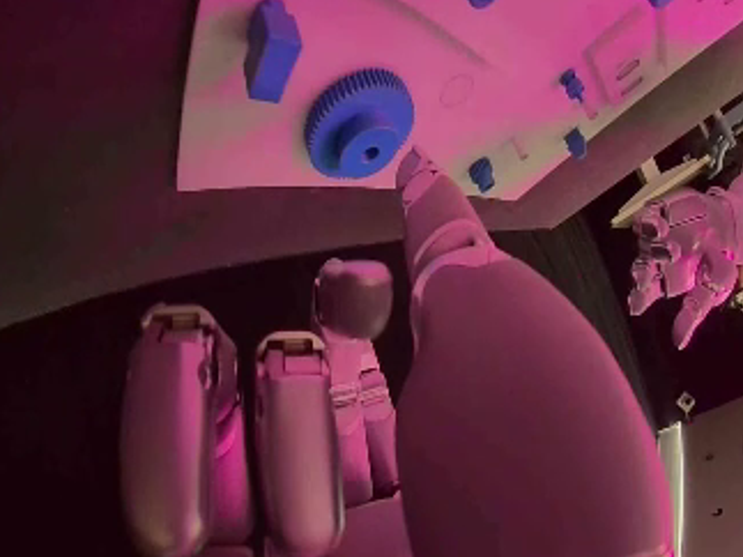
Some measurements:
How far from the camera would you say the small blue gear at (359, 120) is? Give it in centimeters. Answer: 13.4
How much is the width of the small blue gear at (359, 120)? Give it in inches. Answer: 2.2
